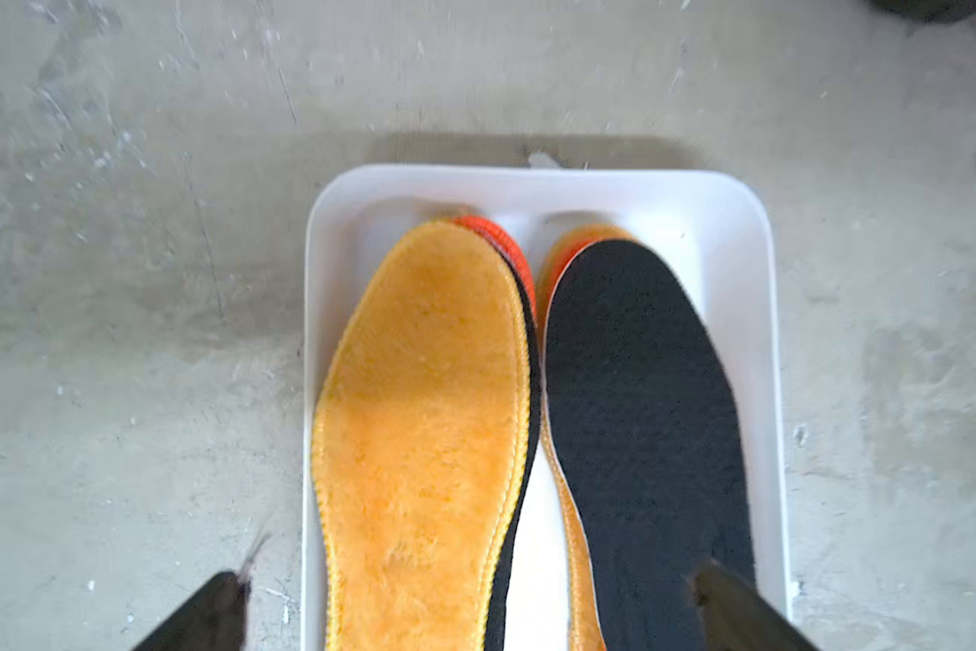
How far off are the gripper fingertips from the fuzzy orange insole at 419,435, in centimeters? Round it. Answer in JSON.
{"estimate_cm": 10}

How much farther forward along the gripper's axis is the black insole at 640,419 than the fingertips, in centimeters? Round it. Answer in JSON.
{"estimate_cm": 11}

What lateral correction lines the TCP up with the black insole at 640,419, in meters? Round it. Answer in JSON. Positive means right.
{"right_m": 0.07}

